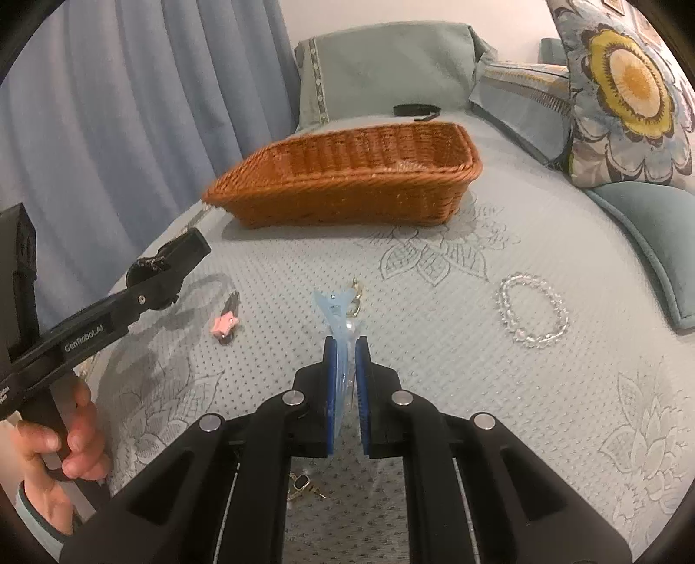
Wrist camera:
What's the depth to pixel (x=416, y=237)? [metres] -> Estimated at 0.226 metres.
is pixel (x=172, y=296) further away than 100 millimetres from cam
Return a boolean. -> True
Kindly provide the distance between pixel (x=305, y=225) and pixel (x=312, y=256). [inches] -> I get 2.3 inches.
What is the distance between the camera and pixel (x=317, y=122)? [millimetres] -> I'd say 1008 millimetres.
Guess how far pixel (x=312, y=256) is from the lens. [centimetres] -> Roughly 23.4 centimetres.
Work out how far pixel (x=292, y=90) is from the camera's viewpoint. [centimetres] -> Roughly 101.3 centimetres.
